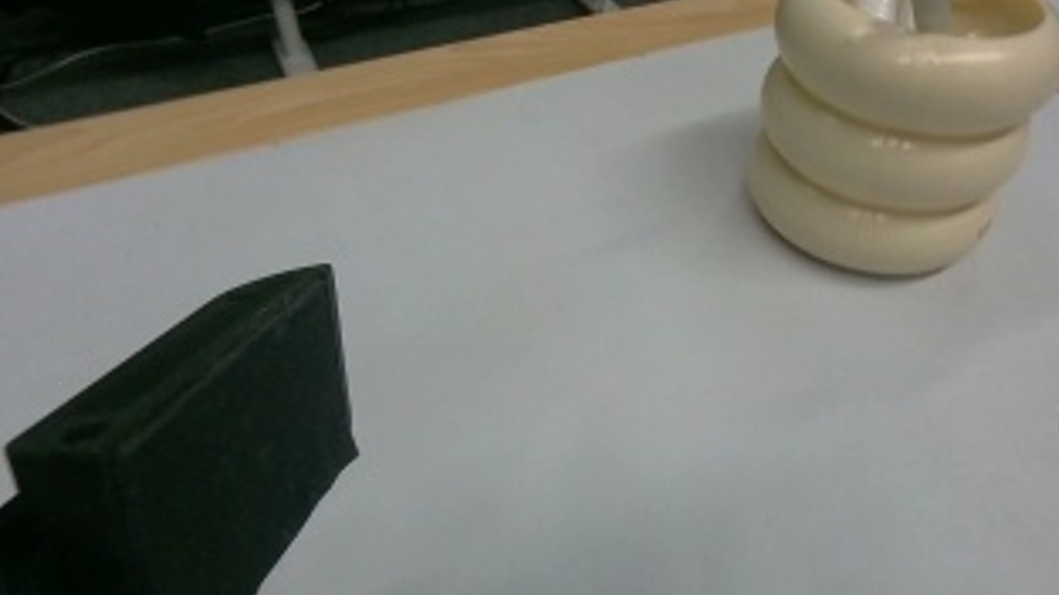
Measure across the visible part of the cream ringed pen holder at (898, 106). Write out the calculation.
Real size ~ 9.6 cm
Edges: (765, 82), (1026, 140)
Size in pixels = sqrt((1026 - 765)**2 + (140 - 82)**2) = 267 px
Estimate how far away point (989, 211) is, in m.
0.287
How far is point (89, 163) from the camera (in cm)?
34.9
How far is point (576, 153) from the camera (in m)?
0.344
